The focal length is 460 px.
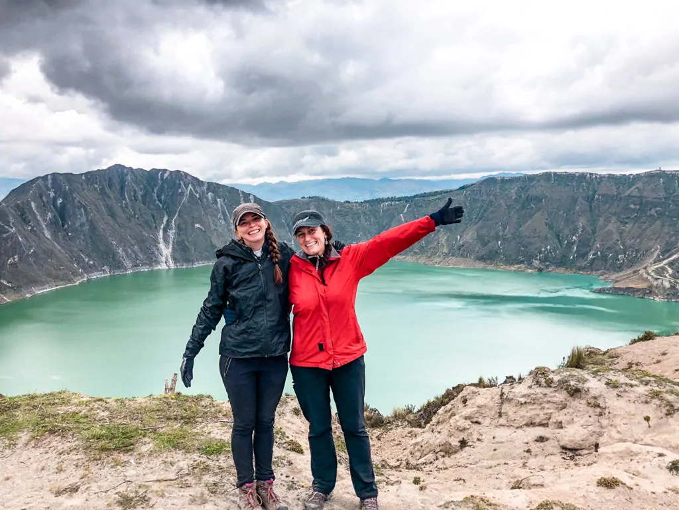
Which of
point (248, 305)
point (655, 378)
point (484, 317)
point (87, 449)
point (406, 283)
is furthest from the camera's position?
point (406, 283)

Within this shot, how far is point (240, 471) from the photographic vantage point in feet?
12.7

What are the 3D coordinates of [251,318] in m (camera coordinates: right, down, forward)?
(-0.69, 0.50, 3.60)

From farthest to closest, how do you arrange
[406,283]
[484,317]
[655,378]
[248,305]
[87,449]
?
[406,283] → [484,317] → [655,378] → [87,449] → [248,305]

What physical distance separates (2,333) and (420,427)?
43.3m

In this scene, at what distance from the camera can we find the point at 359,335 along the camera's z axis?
12.1ft

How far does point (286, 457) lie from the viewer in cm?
527

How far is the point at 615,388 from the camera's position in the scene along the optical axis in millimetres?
6105

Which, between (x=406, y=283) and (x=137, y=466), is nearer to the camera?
(x=137, y=466)

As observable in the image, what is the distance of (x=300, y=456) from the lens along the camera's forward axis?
18.1ft

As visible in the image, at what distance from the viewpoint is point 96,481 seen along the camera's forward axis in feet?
14.7

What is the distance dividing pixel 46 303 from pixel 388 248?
66.4 meters

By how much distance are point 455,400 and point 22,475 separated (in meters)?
6.09

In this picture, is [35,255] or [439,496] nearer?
[439,496]

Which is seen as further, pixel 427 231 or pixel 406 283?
pixel 406 283

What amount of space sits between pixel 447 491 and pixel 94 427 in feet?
14.1

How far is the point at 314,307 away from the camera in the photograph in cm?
352

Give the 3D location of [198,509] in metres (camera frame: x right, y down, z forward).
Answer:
(-1.21, 2.18, 3.93)

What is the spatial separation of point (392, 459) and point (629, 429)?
350cm

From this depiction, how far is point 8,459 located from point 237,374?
3.48m

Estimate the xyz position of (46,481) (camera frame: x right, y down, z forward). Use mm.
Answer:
(-2925, 2263, 4582)

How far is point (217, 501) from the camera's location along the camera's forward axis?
4070 mm

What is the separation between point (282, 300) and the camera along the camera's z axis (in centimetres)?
367
